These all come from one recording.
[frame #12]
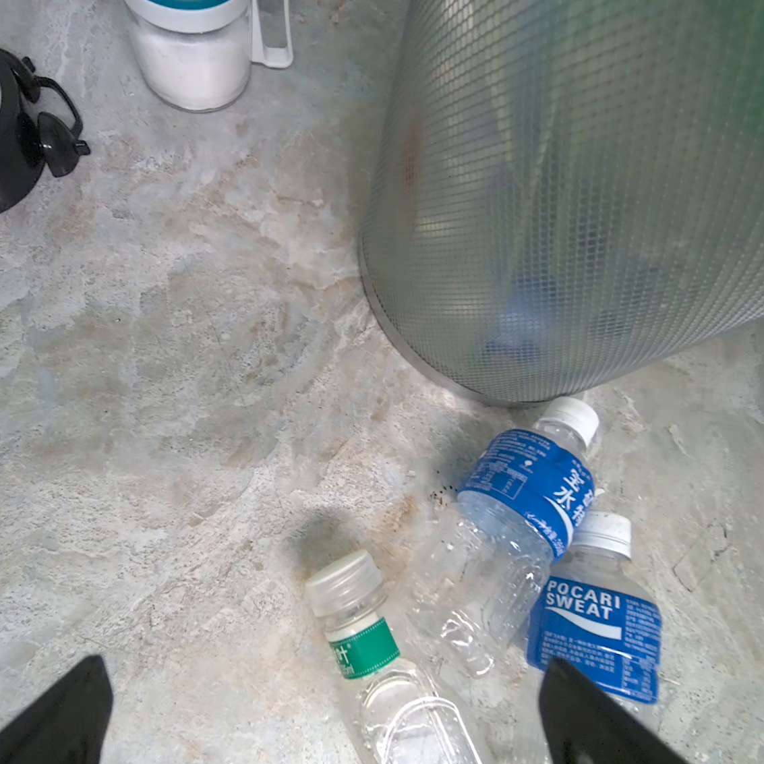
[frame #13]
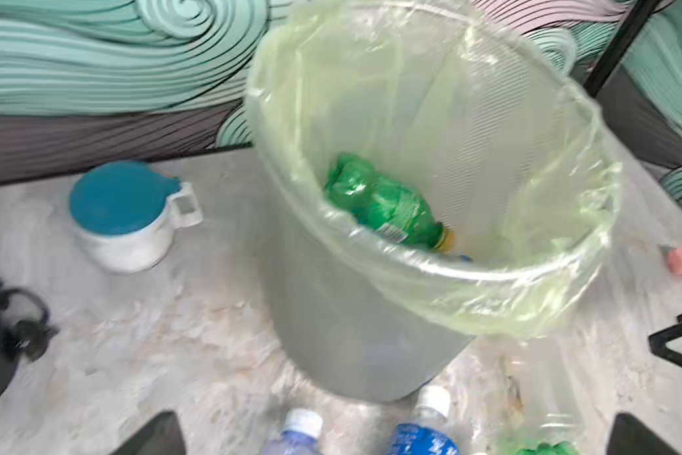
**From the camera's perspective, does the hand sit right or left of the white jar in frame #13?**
right

